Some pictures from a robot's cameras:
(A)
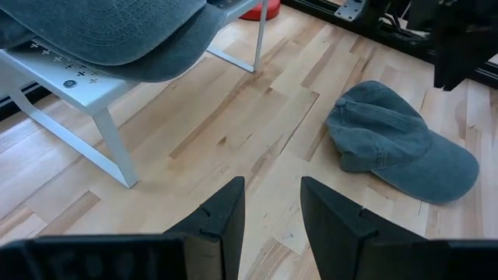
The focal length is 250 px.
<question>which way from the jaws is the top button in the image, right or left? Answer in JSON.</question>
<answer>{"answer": "right"}</answer>
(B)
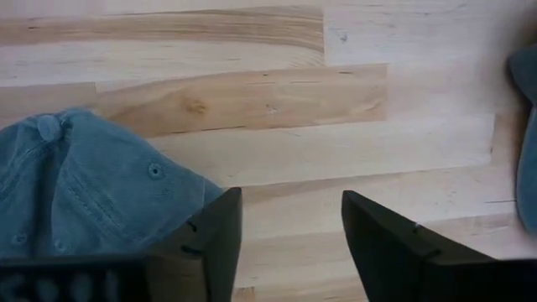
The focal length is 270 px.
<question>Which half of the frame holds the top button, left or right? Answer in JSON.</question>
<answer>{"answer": "left"}</answer>
